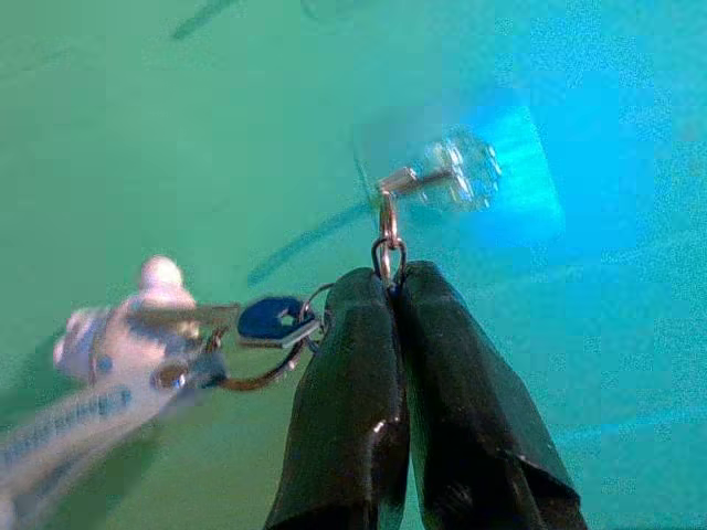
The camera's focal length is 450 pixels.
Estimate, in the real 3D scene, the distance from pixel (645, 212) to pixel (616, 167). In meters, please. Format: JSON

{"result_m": 0.015}

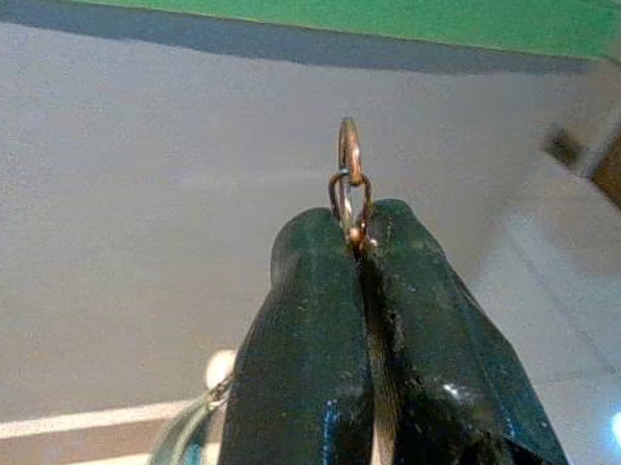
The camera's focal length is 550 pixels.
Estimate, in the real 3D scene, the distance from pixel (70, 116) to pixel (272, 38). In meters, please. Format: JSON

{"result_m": 0.177}

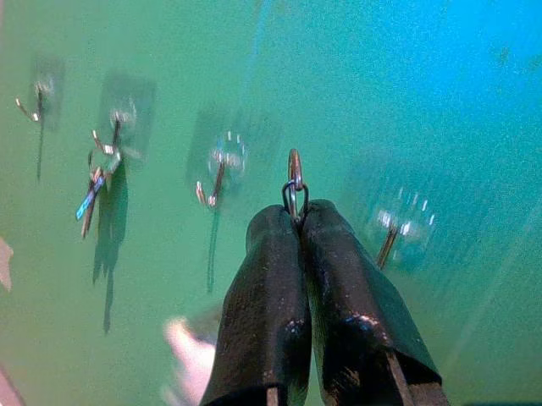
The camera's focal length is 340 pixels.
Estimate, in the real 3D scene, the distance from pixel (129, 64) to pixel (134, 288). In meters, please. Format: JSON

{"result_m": 0.150}

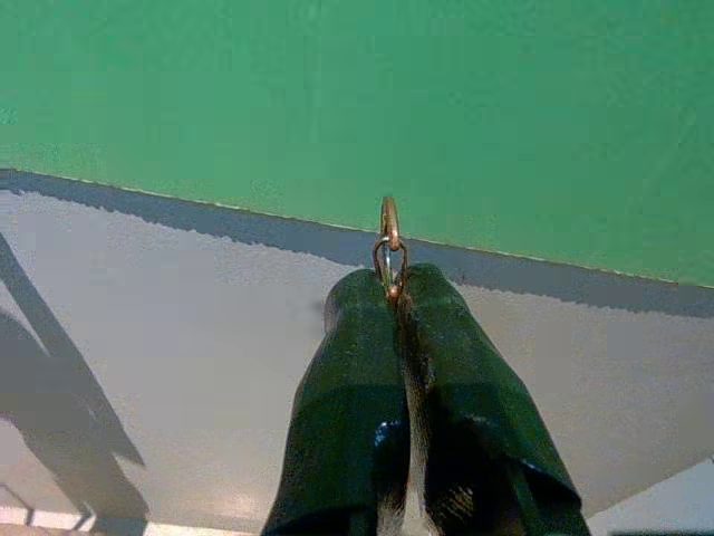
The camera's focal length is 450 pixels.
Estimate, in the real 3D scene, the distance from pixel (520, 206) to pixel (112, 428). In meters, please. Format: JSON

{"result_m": 0.379}

